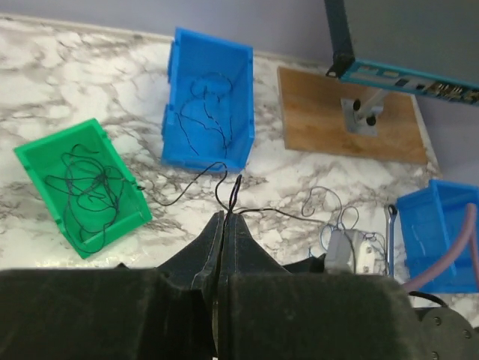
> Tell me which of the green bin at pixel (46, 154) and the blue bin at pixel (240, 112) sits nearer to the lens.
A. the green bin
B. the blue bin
A
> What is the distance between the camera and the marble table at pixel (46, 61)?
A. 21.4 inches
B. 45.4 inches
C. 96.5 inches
A
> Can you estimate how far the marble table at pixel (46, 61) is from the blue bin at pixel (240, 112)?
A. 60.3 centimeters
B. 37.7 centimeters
B
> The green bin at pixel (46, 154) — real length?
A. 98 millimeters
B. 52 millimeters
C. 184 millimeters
C
